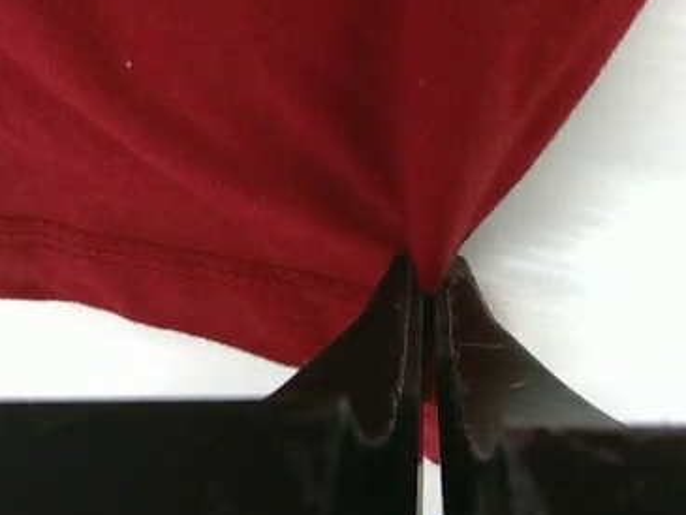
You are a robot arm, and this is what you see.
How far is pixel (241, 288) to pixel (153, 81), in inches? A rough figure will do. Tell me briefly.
About 2 inches, straight-line.
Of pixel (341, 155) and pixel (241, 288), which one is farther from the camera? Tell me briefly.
Pixel (241, 288), by depth.
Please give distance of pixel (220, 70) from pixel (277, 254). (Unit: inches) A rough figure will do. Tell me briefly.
Looks like 2 inches.
